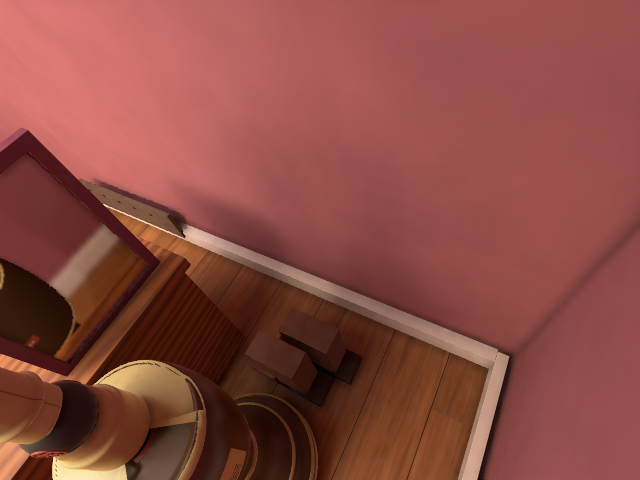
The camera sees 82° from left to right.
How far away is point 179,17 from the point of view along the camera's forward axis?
0.989m

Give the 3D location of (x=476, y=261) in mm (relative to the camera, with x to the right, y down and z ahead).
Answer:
(520, 72, 1221)

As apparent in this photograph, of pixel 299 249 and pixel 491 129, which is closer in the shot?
pixel 491 129

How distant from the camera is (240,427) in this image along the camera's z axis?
3.224 ft

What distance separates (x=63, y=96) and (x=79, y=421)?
5.457 feet

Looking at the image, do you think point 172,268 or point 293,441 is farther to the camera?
point 293,441

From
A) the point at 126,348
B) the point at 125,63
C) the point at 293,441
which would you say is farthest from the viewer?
the point at 293,441

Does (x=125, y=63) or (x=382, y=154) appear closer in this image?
(x=382, y=154)

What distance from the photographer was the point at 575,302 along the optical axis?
3.474 feet

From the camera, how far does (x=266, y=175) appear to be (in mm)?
1425

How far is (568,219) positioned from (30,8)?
6.035 ft

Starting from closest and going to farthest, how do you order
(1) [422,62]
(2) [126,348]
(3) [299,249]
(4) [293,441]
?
(1) [422,62] → (2) [126,348] → (4) [293,441] → (3) [299,249]

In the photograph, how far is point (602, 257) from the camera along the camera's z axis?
950 mm

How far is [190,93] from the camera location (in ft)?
4.058

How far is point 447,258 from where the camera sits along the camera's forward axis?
1.287 m

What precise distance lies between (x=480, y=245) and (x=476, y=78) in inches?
22.18

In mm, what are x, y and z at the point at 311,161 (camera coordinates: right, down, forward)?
(-28, -260, 1217)

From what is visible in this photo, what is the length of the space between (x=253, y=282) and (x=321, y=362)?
27.28 inches

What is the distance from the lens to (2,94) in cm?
210.6

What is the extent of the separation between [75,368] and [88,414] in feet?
1.833

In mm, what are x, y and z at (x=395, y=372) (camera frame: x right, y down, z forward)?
(364, 639, 1770)

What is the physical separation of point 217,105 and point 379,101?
593 mm

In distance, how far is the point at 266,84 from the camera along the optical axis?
1033mm
